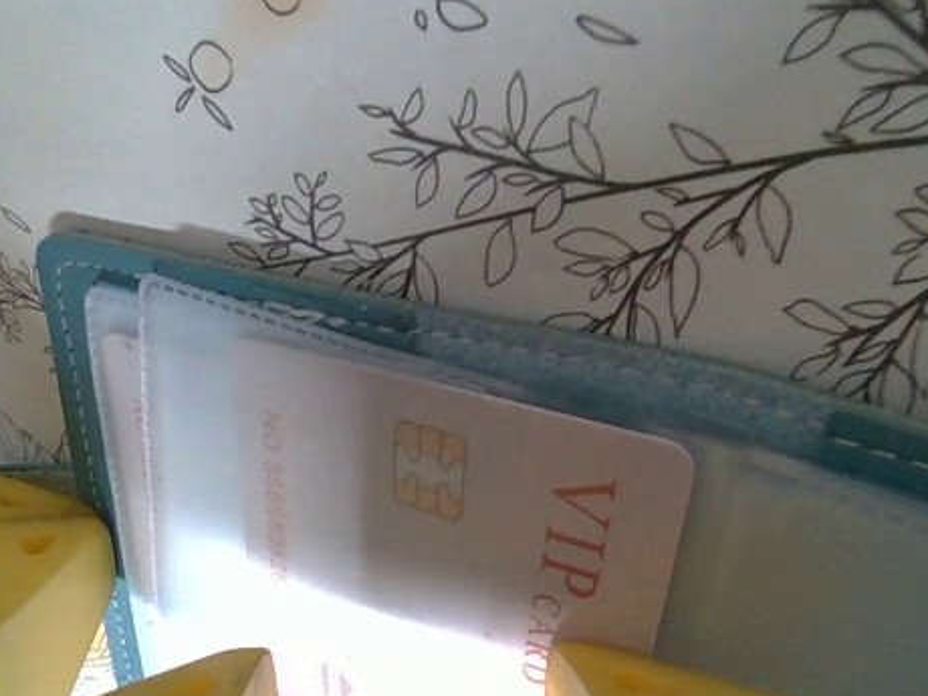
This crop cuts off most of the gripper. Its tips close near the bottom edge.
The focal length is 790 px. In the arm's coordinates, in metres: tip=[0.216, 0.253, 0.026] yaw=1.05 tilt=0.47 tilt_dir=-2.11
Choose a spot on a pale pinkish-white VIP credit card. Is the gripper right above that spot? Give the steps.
Pale pinkish-white VIP credit card: pixel (521, 503)
Spot straight below the gripper: (445, 633)
Error right in the image ≈ 0.009 m
Error up in the image ≈ 0.021 m
Image right, in the arm's axes = (cos(yaw), sin(yaw)) = (cos(1.05), sin(1.05)) = (0.498, 0.867)
Image up, in the arm's axes = (-sin(yaw), cos(yaw)) = (-0.867, 0.498)
Move = error right × image right + error up × image up = 0.009 × (0.498, 0.867) + 0.021 × (-0.867, 0.498) = (-0.014, 0.018) m
Goal = tip + move = (0.216, 0.253) + (-0.014, 0.018) = (0.202, 0.271) m
Length of the move = √((-0.014)² + 0.018²) = 0.023 m
Lined up (within 0.02 m)? 0.023 ≥ 0.02, so no
